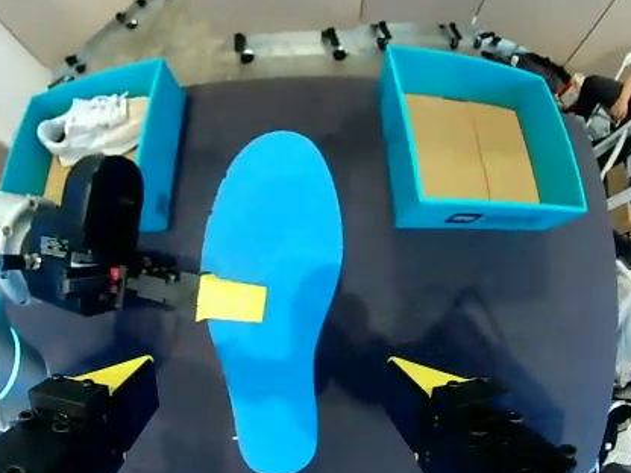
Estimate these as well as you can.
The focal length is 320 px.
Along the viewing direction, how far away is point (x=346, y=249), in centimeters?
approximately 54.4 cm
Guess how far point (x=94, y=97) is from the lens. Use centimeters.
approximately 50.9 cm
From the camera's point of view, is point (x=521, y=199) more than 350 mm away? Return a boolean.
true
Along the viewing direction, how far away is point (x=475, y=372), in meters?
approximately 0.501 m
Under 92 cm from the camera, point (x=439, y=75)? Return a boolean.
true
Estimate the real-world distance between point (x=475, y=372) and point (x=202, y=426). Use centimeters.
approximately 50.2 cm
